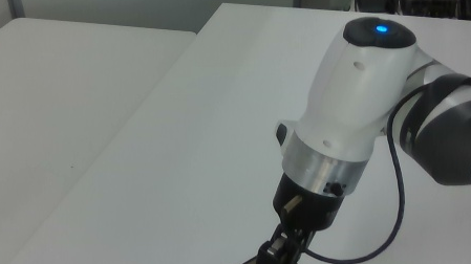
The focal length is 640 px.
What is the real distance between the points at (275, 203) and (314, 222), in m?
0.051
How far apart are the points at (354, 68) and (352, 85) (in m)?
0.016
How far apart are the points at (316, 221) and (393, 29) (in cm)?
22.2
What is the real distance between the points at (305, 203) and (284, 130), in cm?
9.6
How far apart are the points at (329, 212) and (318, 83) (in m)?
0.150
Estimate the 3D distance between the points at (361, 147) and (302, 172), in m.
0.067
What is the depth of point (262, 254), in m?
0.726
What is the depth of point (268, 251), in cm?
72.4
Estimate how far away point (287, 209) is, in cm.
72.3
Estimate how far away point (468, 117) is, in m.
0.617
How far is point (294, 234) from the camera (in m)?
0.733
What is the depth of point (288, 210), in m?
0.723
